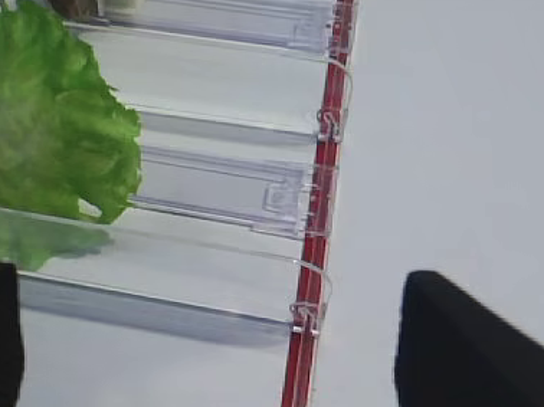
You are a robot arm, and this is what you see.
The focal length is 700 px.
**Question:** Estimate how far from the lens pixel (436, 10) is. Answer in m. Digits only.
**Answer:** 0.421

**Question:** Estimate how far from the lens pixel (157, 40) is. Answer in m. Digits only.
**Answer:** 0.395

**Question:** Estimate how far from the lens pixel (380, 368) is. Answer in m. Digits only.
**Answer:** 0.300

**Question:** Estimate how far from the lens pixel (502, 248) is. Answer in m. Digits only.
**Answer:** 0.335

**Question:** Estimate how far from the lens pixel (288, 131) is. Answer in m. Digits only.
**Answer:** 0.365

**Question:** Estimate how far from the lens pixel (189, 76) is. Answer in m. Digits only.
**Answer:** 0.381

**Question:** Camera-to-pixel (350, 245) range in m? Digits only.
**Answer:** 0.330

